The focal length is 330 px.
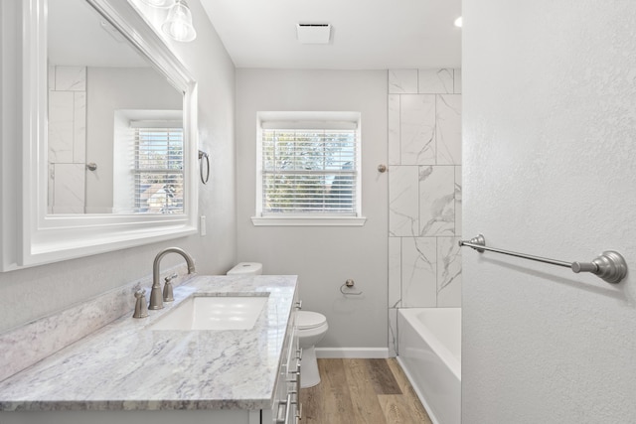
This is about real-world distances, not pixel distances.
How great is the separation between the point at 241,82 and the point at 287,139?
23.9 inches

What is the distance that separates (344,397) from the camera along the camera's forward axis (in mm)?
2156

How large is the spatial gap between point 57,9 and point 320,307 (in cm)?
244

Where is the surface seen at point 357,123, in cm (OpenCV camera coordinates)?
(35, -78, 286)

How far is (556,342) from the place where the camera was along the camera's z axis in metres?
0.82

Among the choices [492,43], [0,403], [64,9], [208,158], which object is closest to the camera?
[0,403]

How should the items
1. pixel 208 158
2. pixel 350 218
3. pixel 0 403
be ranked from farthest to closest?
pixel 350 218 → pixel 208 158 → pixel 0 403

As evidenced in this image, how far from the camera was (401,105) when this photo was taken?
2.78 meters

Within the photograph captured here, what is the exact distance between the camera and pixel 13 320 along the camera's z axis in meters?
0.72

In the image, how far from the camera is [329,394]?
2.19 m

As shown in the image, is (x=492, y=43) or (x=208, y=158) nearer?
(x=492, y=43)

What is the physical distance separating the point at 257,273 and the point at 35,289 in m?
1.72

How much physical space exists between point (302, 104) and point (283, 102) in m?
0.16

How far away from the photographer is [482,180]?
3.91ft

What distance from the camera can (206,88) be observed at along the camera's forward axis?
1.98 meters

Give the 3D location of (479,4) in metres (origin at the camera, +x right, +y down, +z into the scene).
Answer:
(0.59, -0.76, 1.20)

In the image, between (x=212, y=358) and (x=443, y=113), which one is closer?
(x=212, y=358)

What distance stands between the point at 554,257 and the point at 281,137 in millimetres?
2369

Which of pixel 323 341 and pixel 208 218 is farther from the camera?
pixel 323 341

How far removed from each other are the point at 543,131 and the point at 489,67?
1.30ft

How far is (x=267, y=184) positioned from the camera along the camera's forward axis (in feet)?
9.38

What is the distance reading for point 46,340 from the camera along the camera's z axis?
795 mm

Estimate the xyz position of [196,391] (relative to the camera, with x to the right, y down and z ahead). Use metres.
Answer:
(-0.24, 0.35, 0.64)
